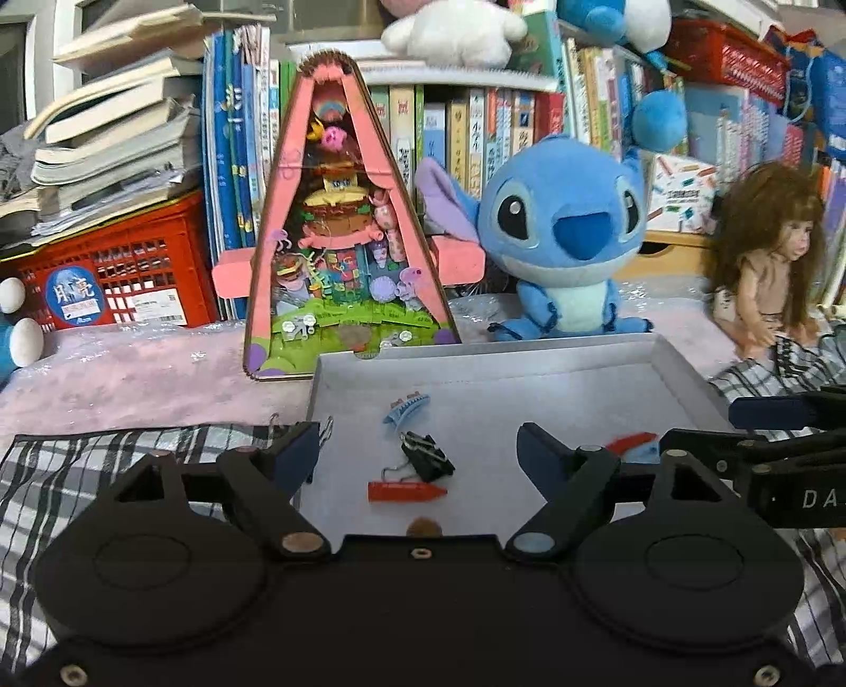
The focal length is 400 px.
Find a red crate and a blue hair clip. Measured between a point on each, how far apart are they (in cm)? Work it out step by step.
Red crate: at (142, 266), depth ≈ 32.5 cm
Blue hair clip: at (401, 409), depth ≈ 26.3 cm
Gap in the image plane ≈ 29.4 cm
Depth gap = 32.5 - 26.3 = 6.2 cm
Distance = √(gap in the image plane² + depth gap²) = √(29.4² + 6.2²) = 30.0 cm
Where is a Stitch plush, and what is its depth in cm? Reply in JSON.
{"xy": [559, 218], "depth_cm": 26.1}
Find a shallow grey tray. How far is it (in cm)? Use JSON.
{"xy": [600, 390], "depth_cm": 29.1}
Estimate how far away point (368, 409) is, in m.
0.27
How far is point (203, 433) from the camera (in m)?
0.24
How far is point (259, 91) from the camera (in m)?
0.28
